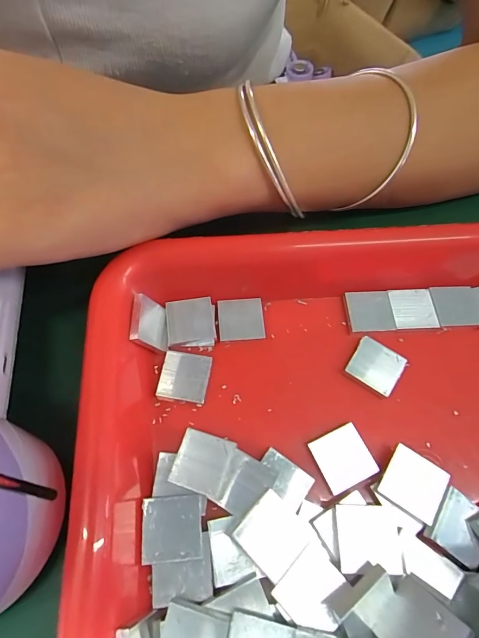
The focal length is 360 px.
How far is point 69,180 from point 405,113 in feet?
0.458

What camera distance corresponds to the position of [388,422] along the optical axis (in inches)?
5.84

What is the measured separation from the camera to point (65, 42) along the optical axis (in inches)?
7.08

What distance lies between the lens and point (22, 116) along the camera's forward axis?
115 millimetres

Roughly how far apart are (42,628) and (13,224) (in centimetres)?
13.5

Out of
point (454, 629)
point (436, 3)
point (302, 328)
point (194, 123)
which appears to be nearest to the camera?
point (454, 629)

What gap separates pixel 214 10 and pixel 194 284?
13.4 centimetres

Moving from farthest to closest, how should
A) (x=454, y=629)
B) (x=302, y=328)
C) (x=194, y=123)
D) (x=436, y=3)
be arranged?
(x=436, y=3)
(x=302, y=328)
(x=194, y=123)
(x=454, y=629)

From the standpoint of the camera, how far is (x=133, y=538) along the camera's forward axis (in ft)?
0.407

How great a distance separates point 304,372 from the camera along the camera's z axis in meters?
0.158

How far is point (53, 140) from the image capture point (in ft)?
0.390

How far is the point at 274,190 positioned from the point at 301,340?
66mm

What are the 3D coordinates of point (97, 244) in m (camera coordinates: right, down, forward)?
(-0.054, -0.028, 0.138)

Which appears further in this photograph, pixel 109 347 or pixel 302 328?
pixel 302 328

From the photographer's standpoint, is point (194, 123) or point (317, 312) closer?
point (194, 123)

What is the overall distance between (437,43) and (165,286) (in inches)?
52.96

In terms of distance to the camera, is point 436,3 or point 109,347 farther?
point 436,3

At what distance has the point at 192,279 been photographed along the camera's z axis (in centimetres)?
16.2

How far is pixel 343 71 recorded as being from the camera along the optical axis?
0.758 meters

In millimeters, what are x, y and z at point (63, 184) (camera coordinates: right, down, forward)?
(-59, -46, 122)

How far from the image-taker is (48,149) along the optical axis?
0.387 ft

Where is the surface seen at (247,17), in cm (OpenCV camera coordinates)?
(0.4, -15.5, 18.6)
